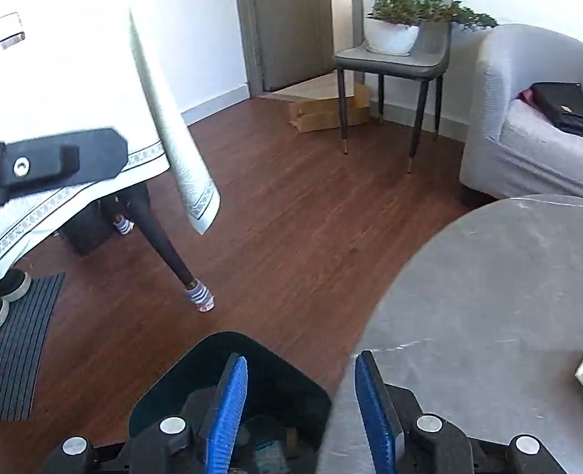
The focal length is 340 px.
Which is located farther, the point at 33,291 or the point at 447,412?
the point at 33,291

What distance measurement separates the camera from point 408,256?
929 millimetres

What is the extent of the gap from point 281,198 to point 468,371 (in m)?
1.092

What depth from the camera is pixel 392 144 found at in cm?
147.7

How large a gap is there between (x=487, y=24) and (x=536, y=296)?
1314mm

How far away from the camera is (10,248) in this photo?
1.192ft

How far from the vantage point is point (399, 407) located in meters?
0.080

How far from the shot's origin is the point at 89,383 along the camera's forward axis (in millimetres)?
692

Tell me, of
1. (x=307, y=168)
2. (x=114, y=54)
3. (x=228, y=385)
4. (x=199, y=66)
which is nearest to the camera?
(x=228, y=385)

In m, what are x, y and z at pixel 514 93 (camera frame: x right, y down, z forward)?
(0.759, -0.521, 0.914)

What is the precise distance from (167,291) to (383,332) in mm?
853

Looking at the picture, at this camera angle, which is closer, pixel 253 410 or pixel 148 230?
pixel 253 410

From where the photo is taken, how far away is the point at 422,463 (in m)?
0.060

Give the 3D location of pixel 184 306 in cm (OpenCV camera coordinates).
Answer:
(-28.7, 18.2, 86.2)

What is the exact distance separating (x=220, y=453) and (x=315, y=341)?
2.307 feet

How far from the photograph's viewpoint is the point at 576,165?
0.684m

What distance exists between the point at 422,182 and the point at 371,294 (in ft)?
1.965

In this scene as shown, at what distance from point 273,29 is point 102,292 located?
79.66 inches

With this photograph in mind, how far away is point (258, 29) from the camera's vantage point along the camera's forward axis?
77.91 inches

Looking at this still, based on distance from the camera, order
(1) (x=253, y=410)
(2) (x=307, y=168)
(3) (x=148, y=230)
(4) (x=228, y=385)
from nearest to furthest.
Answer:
(4) (x=228, y=385), (1) (x=253, y=410), (3) (x=148, y=230), (2) (x=307, y=168)

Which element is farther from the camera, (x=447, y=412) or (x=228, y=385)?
(x=447, y=412)

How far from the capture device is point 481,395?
0.130 metres

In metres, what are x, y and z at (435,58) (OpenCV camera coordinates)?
(0.556, -0.723, 1.123)
